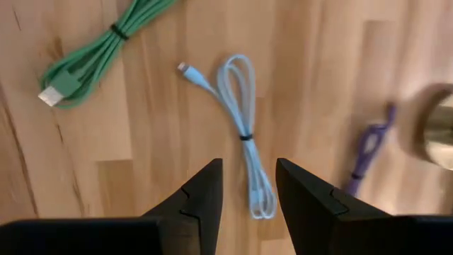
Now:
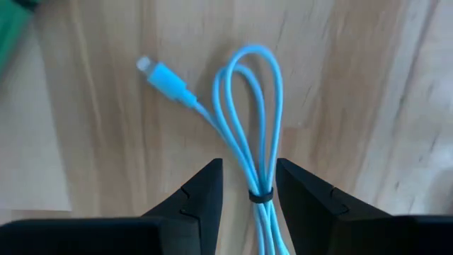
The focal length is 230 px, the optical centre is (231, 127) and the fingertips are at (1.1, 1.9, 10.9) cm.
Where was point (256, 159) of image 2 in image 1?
[242, 118]
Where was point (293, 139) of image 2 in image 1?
[261, 105]
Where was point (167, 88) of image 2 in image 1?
[193, 79]
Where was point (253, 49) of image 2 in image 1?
[238, 56]
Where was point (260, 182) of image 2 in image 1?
[245, 128]
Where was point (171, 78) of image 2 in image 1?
[196, 73]
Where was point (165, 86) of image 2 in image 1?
[192, 78]
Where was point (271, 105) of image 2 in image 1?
[248, 86]
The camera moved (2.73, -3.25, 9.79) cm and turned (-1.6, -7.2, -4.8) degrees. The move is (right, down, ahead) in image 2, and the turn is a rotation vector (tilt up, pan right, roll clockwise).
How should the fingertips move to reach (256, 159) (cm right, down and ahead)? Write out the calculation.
Same point in image 1: (242, 118)
Lens distortion: small
With the camera's turn undone = (242, 118) rotated by (1.6, 7.2, 4.8) degrees = (272, 114)
Disparity in y = 114 − 159 = -45 px
Pixels from centre = 114 − 127 = -13 px
Depth = (focal length × move down − pixels from centre × move ahead) / disparity = (230 × (-3.25) − (-13) × 9.79) / (-45) = (-747.5 − (-127.27)) / (-45) = -620.23 / (-45) = 13.8 cm
Right of the camera = (x − centre x) × depth / focal length = (256 − 231) × 13.8 / 230 = 1.5 cm
Down from the camera = (y − centre y) × depth / focal length = (159 − 127) × 13.8 / 230 = 1.9 cm
From the fingertips = (right, down, depth) − fingertips = (1.5, 1.9, 13.8) − (1.1, 1.9, 10.9) = (0.4, 0.0, 2.9) cm
Is that point where the fingertips would close? no
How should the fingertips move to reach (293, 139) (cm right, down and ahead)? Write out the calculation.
Same point in image 1: (261, 105)
Lens distortion: small
With the camera's turn undone = (261, 105) rotated by (1.6, 7.2, 4.8) degrees = (293, 102)
Disparity in y = 102 − 139 = -37 px
Pixels from centre = 102 − 127 = -25 px
Depth = (focal length × move down − pixels from centre × move ahead) / disparity = (230 × (-3.25) − (-25) × 9.79) / (-37) = (-747.5 − (-244.75)) / (-37) = -502.75 / (-37) = 13.6 cm
Right of the camera = (x − centre x) × depth / focal length = (293 − 231) × 13.6 / 230 = 3.7 cm
Down from the camera = (y − centre y) × depth / focal length = (139 − 127) × 13.6 / 230 = 0.7 cm
From the fingertips = (right, down, depth) − fingertips = (3.7, 0.7, 13.6) − (1.1, 1.9, 10.9) = (2.6, -1.2, 2.7) cm
Is that point where the fingertips would close? no
